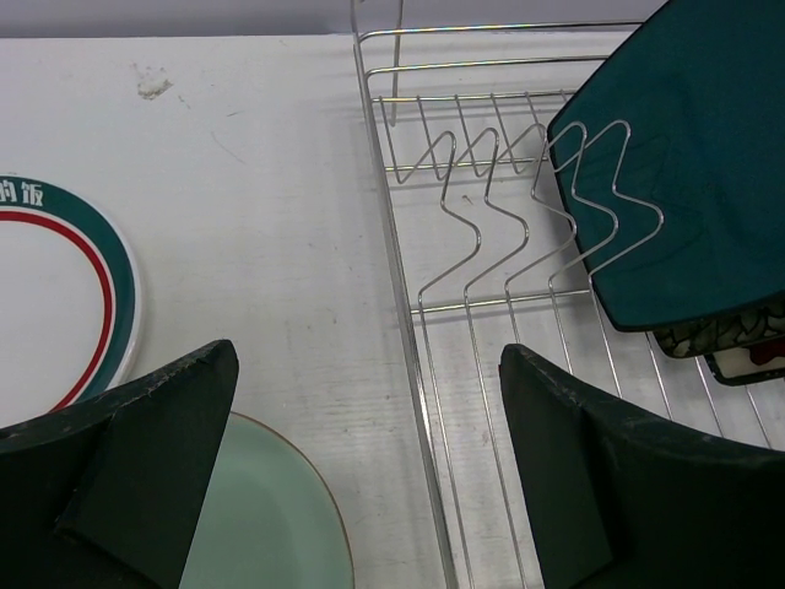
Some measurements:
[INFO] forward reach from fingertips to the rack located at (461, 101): 30.2 cm
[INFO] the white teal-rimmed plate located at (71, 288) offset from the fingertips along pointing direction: 11.9 cm
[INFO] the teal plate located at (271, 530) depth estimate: 27.8 cm
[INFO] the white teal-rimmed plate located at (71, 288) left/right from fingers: 19.9 cm left
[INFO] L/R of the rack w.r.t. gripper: Right
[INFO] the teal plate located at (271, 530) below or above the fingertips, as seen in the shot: Below
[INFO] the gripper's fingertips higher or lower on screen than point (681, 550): Higher
